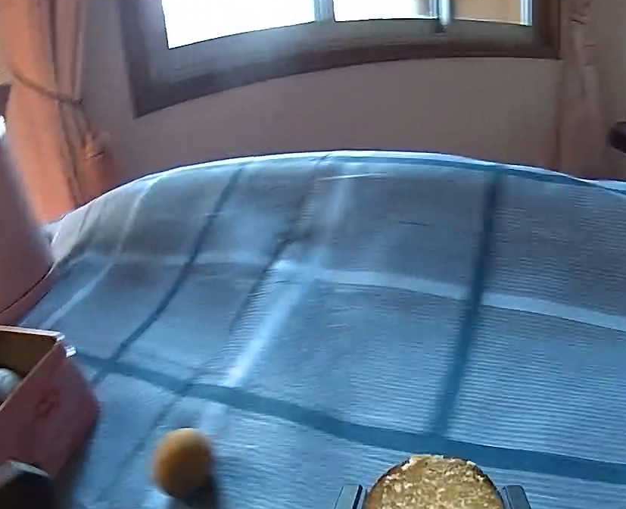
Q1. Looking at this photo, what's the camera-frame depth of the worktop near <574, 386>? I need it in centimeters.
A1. 18.1 centimeters

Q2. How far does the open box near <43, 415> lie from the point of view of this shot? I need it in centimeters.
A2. 19.7 centimeters

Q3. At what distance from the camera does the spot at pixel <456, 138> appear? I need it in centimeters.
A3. 171.7 centimeters

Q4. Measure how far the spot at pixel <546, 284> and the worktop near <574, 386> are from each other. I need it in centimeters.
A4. 7.5 centimeters

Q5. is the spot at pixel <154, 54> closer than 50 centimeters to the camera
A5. no

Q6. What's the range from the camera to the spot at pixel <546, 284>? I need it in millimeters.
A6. 240 millimeters

